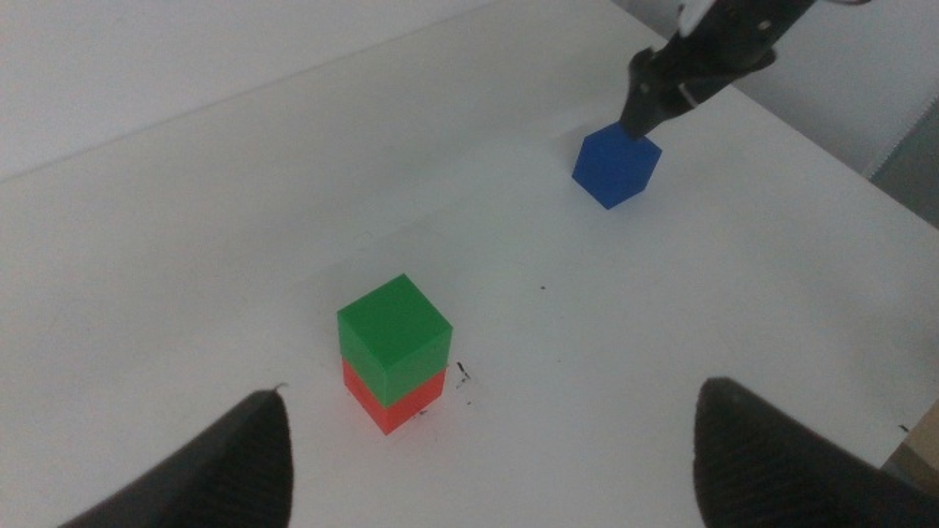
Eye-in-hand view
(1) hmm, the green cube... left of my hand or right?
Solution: left
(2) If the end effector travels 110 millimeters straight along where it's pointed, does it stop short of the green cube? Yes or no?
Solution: yes
